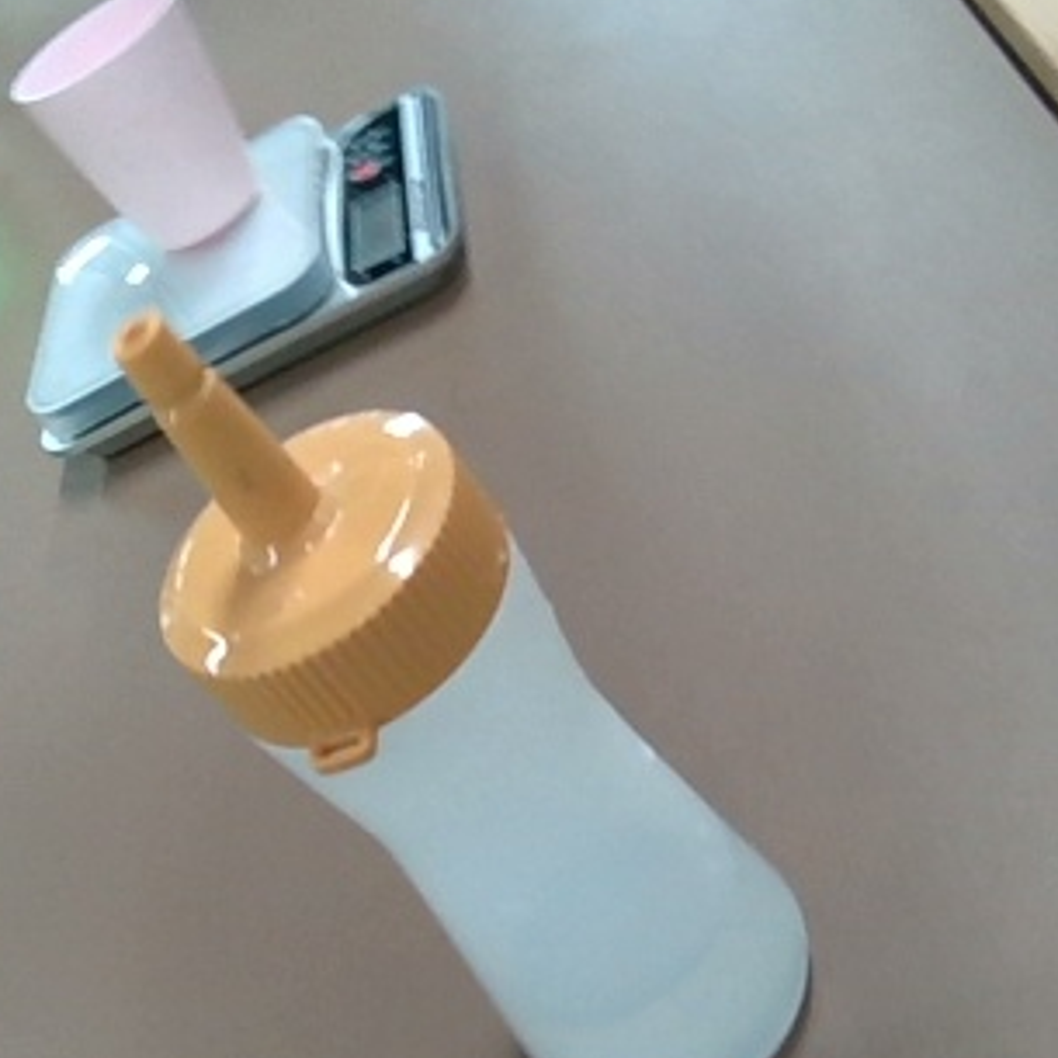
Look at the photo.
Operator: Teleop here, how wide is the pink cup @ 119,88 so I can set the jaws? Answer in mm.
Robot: 67 millimetres
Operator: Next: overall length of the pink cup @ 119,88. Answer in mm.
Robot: 107 millimetres
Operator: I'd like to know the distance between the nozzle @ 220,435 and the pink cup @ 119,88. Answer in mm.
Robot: 397 millimetres
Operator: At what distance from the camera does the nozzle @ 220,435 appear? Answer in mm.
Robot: 188 millimetres
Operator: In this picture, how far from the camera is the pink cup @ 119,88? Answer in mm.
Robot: 514 millimetres
